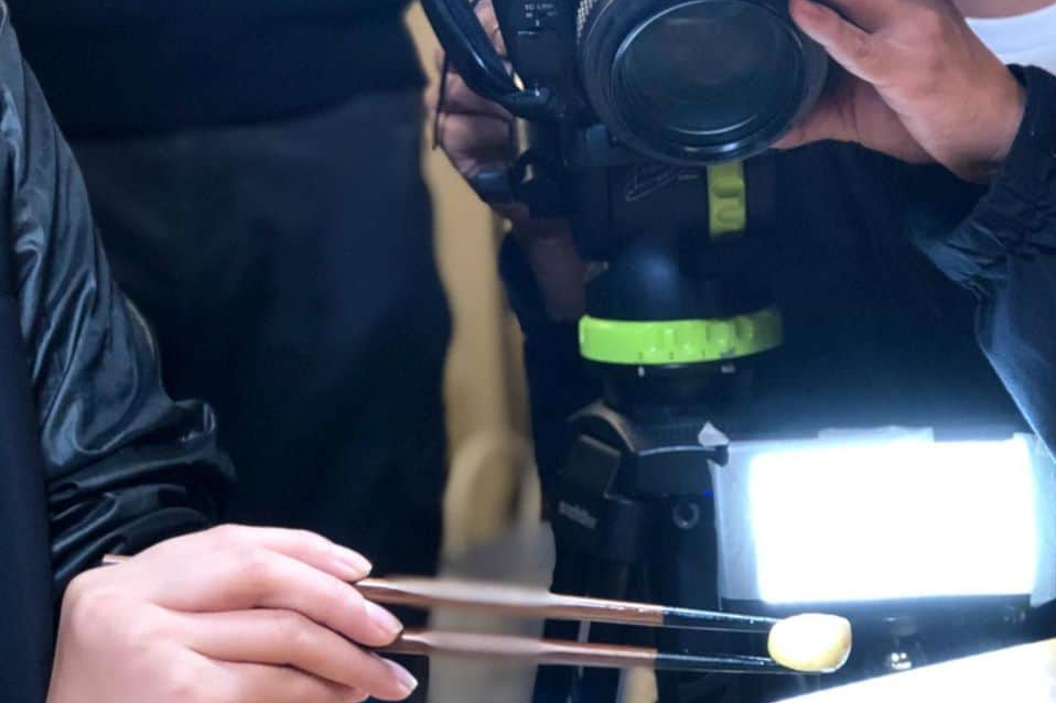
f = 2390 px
Q: How far back from the lens is the camera lens at (709, 71)?
A: Roughly 38.0 inches
Q: Guess how far the spot at pixel (42, 584) is from the lens.
A: Roughly 41.8 inches
Q: Report the depth value at the spot at pixel (1034, 222).
A: Roughly 39.5 inches
